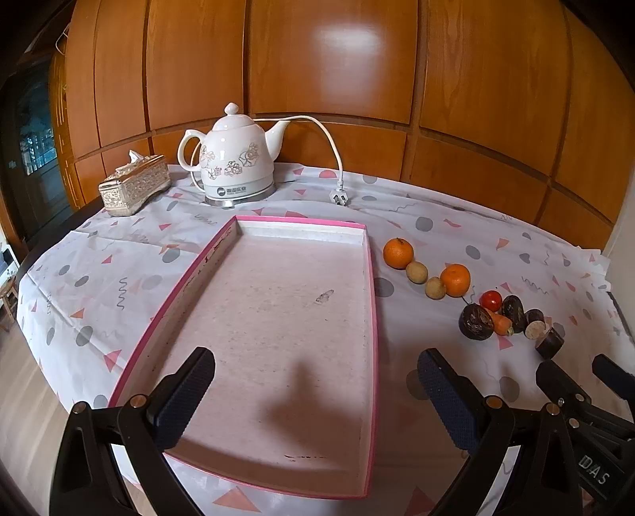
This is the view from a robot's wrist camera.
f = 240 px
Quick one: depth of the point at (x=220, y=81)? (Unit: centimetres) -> 42.1 centimetres.
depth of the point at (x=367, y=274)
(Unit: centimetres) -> 24.2 centimetres.
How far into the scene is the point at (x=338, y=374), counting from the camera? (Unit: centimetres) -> 18.4 centimetres.
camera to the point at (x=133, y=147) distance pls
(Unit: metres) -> 0.578 metres.
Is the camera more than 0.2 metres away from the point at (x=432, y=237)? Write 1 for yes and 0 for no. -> 1
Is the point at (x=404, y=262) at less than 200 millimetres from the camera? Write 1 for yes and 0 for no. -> 0
